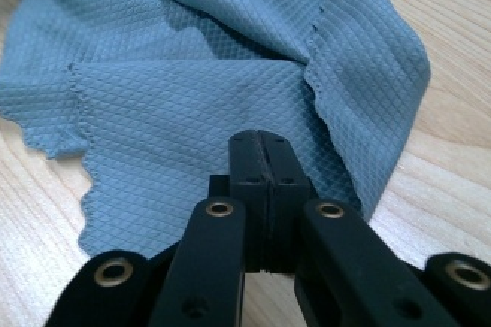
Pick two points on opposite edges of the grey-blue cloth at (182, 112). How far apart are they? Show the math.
Actual span ≈ 13.3 cm
Opposite edges: (0, 112), (415, 112)
Span in pixels = 415 - 0 = 415 px
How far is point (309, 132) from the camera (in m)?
0.105
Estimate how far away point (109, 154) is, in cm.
10.1
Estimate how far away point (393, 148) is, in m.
0.100
